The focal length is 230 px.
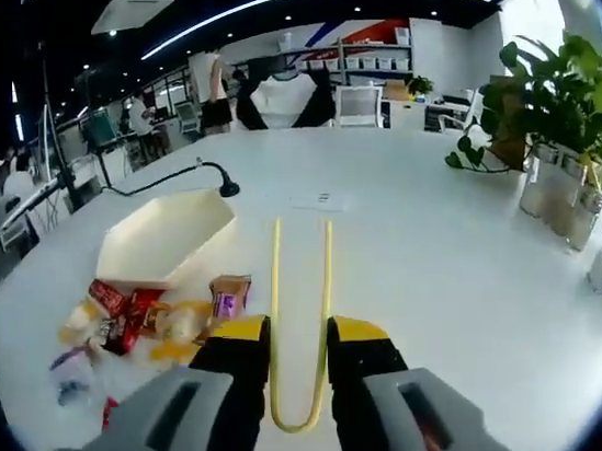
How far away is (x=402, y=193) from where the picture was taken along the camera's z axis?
33.5 centimetres

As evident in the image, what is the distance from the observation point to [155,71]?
12.884ft

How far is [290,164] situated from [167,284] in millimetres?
366

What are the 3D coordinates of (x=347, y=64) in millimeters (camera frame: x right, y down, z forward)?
(911, -3127, 3618)

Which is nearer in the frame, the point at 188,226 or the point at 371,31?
the point at 188,226

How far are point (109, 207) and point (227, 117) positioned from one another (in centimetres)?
297.3

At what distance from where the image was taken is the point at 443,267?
200 millimetres

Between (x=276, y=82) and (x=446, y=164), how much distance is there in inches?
32.63

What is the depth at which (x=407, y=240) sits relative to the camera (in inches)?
9.58

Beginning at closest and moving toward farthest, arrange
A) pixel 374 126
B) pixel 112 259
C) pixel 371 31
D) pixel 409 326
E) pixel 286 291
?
pixel 409 326
pixel 286 291
pixel 112 259
pixel 374 126
pixel 371 31

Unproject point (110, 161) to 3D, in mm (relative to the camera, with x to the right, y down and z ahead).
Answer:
(-1613, -515, 1397)

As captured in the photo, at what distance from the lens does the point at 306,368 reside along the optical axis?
141mm

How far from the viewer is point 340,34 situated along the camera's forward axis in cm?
353.3

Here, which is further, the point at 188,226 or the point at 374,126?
the point at 374,126

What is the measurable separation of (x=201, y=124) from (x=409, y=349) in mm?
3580

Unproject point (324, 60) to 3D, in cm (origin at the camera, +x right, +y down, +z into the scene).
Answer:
(47.9, -332.2, 378.1)

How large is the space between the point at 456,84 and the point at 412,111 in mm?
2449

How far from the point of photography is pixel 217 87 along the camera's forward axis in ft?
7.91

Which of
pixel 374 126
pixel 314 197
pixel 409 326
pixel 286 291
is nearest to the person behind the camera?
pixel 409 326

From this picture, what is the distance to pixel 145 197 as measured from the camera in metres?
0.44

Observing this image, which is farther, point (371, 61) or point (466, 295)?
point (371, 61)

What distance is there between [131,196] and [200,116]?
3354mm

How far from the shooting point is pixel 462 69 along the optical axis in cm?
277.1
